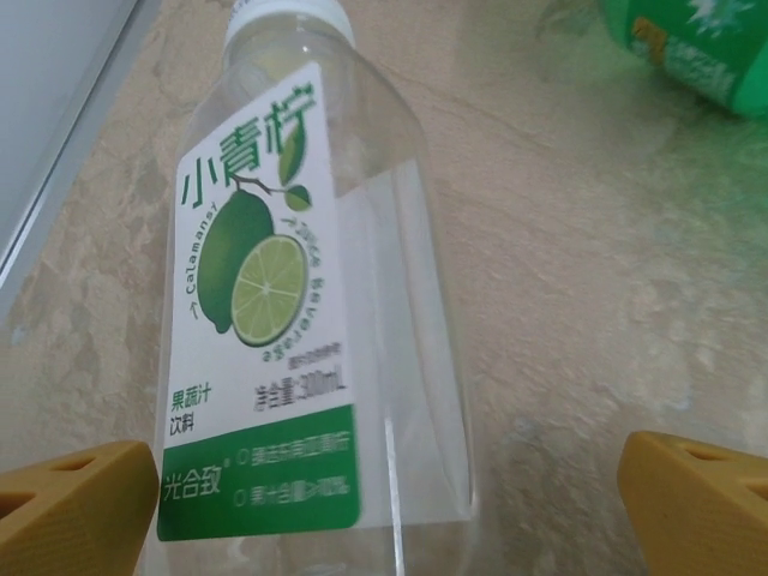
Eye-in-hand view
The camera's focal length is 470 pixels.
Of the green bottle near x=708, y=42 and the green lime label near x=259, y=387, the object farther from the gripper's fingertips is the green bottle.
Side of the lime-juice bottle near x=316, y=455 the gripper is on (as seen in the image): right
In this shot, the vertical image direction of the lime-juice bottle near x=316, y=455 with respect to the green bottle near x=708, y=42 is down.
